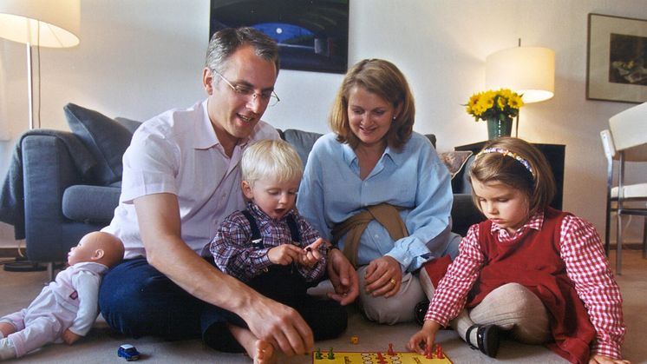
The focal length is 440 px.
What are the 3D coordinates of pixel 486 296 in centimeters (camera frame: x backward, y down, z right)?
(-117, 31, 44)

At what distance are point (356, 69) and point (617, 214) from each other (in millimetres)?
1889

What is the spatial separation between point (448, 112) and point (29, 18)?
2.61 meters

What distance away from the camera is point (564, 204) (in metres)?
3.37

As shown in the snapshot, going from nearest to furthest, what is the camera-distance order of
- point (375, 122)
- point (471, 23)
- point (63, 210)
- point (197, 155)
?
point (197, 155) → point (375, 122) → point (63, 210) → point (471, 23)

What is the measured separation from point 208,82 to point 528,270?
1.01 metres

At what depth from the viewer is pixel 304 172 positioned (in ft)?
5.13

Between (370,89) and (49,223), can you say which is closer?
(370,89)

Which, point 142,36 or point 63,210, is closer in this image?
point 63,210

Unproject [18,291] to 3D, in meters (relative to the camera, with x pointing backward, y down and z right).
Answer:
(-1.78, 0.45, -1.25)

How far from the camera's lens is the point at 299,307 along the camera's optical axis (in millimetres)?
1180

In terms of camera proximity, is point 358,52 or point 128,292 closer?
point 128,292

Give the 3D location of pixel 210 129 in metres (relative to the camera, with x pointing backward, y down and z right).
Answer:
(-1.23, -0.15, -0.32)

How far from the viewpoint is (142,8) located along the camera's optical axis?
2717 millimetres

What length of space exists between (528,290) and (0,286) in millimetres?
2052

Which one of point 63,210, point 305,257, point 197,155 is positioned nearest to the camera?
point 305,257

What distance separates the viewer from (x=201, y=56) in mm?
2816

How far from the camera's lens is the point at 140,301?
1.05 meters

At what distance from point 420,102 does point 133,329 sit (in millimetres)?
2528

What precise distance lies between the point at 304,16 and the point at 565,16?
6.67 feet

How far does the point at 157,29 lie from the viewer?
2.74m

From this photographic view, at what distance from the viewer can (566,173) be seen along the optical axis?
3379 millimetres

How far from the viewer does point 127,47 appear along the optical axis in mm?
2703
